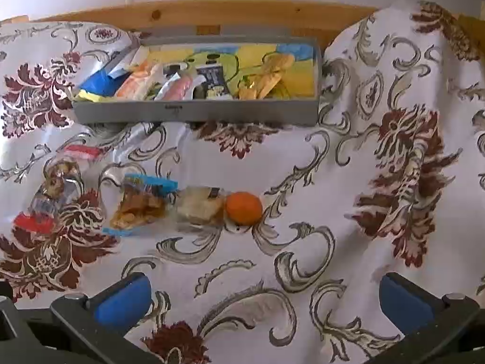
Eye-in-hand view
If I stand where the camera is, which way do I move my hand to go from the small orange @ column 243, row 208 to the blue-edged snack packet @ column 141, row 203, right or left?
left
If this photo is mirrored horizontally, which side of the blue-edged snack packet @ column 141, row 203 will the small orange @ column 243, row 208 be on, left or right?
left
